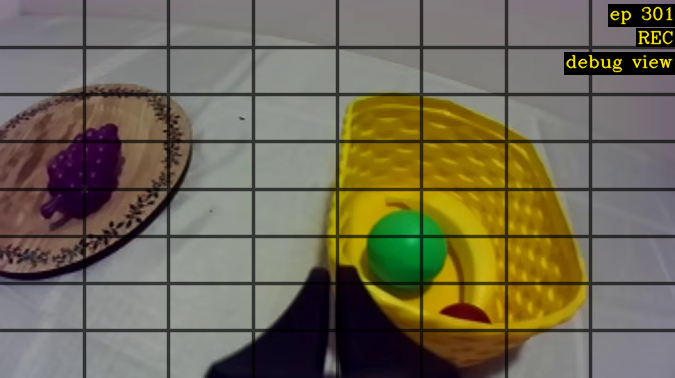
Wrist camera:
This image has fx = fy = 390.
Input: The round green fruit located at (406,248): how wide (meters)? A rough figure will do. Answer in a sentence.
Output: The round green fruit located at (406,248) has a width of 0.06 m.
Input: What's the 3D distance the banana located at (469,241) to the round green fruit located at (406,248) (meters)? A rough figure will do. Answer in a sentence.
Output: The round green fruit located at (406,248) lies at a distance from the banana located at (469,241) of about 0.08 m.
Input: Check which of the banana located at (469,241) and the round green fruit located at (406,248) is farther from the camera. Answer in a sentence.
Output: Of the banana located at (469,241) and the round green fruit located at (406,248), the one with the larger depth is the banana.
